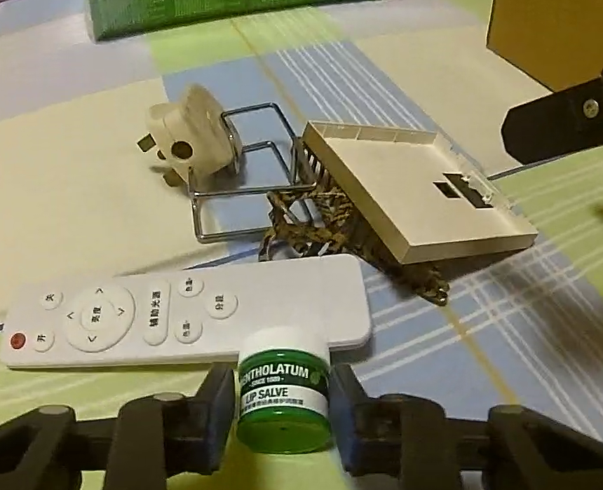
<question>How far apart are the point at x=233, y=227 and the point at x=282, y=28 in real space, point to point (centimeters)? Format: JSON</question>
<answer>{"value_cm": 22.2}</answer>
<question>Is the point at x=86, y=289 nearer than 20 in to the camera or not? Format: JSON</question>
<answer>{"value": true}</answer>
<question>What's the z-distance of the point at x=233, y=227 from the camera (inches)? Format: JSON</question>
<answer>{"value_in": 9.4}</answer>
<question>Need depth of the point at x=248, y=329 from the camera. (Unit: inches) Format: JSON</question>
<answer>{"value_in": 7.1}</answer>
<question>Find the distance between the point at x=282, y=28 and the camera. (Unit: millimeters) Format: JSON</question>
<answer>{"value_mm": 389}</answer>
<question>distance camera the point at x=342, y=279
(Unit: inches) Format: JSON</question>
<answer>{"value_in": 7.6}</answer>
